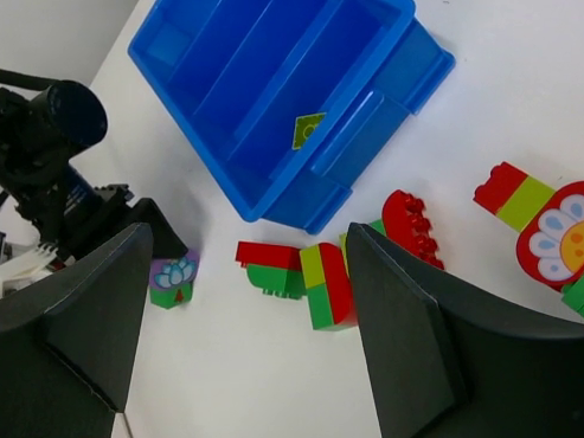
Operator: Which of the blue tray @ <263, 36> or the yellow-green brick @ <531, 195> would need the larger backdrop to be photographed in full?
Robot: the blue tray
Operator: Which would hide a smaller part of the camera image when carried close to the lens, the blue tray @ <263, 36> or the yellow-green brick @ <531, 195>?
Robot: the yellow-green brick
